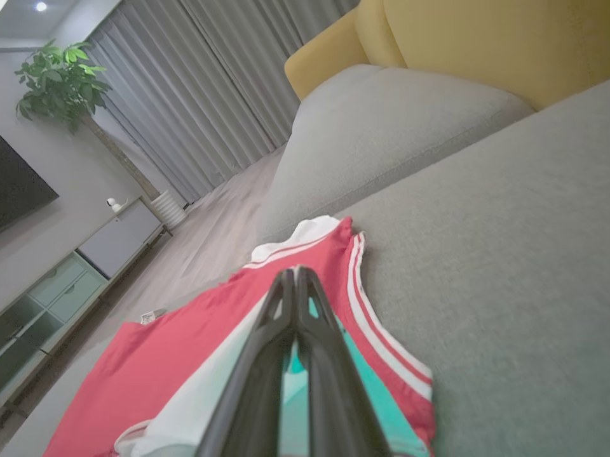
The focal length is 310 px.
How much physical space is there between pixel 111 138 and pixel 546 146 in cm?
384.5

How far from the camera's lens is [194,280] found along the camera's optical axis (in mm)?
1703

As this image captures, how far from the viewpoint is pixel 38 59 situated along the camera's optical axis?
2.596 metres

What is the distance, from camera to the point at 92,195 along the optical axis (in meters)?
2.807

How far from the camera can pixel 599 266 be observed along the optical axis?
170mm

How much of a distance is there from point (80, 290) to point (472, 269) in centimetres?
245.6

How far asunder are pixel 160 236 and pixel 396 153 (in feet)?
10.493

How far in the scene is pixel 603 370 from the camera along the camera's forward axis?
0.133 meters

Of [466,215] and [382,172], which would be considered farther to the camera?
[382,172]

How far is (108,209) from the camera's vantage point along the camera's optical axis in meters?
2.892

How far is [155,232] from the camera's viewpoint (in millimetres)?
2896

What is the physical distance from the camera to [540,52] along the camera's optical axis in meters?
0.477

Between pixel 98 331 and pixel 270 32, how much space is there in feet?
10.028

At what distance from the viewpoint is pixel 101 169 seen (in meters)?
3.042

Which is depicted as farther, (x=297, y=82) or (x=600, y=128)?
(x=297, y=82)

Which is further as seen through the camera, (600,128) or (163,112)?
(163,112)

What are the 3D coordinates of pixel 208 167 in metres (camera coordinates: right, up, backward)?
(-1.175, 0.734, -3.839)

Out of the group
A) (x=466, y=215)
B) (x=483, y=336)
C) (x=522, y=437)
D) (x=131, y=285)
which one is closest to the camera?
(x=522, y=437)

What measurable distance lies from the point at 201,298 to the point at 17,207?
2.563 m

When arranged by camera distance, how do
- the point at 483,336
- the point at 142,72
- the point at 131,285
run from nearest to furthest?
1. the point at 483,336
2. the point at 131,285
3. the point at 142,72

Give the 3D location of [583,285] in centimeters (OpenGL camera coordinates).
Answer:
(14.8, -3.1, -16.6)

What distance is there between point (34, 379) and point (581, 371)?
2.355m

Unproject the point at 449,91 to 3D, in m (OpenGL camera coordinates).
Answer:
(0.286, 0.272, -0.650)
